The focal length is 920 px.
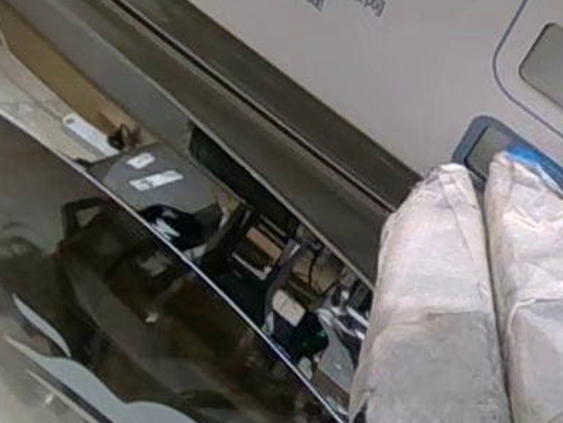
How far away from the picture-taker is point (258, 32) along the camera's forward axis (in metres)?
0.132

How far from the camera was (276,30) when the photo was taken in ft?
0.427

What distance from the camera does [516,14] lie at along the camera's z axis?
0.359 feet

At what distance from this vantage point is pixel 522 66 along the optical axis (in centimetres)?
11.0

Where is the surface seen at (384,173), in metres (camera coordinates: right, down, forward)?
(0.015, -0.005, 0.131)

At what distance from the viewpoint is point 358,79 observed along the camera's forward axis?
125mm

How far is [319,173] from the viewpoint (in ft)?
0.454

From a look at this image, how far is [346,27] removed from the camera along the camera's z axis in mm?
123

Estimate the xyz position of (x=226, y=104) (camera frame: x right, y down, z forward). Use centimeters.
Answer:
(-0.8, -1.6, 14.3)

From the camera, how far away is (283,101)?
0.135 meters

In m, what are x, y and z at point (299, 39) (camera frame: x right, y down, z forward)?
(0.003, -0.024, 0.128)

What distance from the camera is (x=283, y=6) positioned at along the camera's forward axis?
5.02 inches
